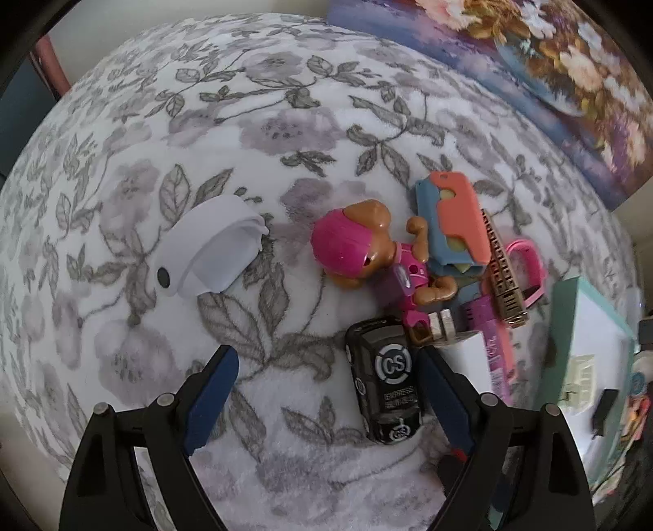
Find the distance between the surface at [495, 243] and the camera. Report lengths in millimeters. Around 131 millimeters
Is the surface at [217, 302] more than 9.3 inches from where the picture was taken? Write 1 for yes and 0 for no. 0
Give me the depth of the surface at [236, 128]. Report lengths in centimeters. Around 15.9 centimeters
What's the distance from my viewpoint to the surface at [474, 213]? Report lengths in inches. Around 5.0 inches
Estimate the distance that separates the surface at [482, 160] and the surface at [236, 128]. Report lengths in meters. Around 0.213 meters
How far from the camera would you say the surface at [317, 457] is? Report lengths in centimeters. Around 11.9 centimeters
